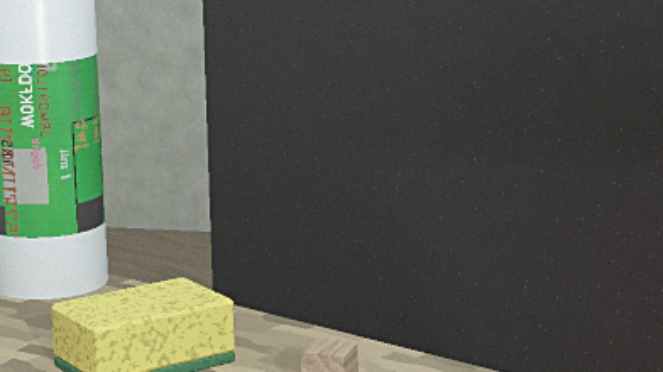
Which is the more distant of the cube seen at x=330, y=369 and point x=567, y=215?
point x=567, y=215
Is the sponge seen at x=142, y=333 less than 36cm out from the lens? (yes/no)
no
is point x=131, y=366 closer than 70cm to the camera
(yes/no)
no
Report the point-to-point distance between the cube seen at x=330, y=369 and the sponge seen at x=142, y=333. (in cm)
10.2cm
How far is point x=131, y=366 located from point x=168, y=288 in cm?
6.6cm
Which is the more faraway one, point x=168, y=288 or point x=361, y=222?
point x=361, y=222
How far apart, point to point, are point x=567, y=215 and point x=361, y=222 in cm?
20.2cm
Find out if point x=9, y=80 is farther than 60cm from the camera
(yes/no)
yes
